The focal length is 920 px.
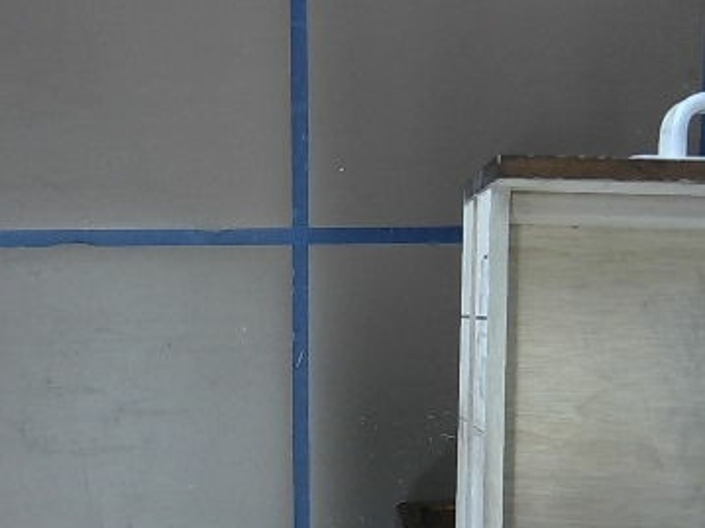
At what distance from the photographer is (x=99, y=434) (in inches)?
21.28

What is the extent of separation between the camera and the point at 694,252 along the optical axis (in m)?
0.446

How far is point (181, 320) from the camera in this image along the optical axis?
0.540m

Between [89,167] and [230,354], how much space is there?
0.136 metres

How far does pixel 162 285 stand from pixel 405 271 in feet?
0.473

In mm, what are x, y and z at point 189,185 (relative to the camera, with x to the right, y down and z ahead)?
(-95, -46, 535)

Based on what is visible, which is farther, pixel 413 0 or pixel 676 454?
pixel 413 0

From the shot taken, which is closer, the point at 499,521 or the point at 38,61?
the point at 499,521

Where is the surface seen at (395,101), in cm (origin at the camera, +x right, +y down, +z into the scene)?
(2.5, -9.4, 54.1)

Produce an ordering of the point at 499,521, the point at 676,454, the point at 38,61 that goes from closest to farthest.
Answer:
the point at 499,521
the point at 676,454
the point at 38,61

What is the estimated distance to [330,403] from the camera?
0.549 m

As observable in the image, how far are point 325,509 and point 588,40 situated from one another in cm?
31.7

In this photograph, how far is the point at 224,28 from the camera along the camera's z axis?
53.1 centimetres

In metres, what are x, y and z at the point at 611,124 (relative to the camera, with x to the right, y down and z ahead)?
(0.151, -0.081, 0.550)

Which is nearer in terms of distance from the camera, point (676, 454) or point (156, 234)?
point (676, 454)

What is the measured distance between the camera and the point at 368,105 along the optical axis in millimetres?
540

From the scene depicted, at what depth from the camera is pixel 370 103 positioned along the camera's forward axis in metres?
0.540

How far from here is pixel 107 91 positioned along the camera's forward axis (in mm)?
529

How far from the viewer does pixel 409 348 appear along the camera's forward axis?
55.0 cm

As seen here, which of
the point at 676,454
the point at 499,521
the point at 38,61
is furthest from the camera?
the point at 38,61

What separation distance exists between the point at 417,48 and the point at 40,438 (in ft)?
1.050

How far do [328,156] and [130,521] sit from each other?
25.0 centimetres

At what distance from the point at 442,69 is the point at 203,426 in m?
0.253
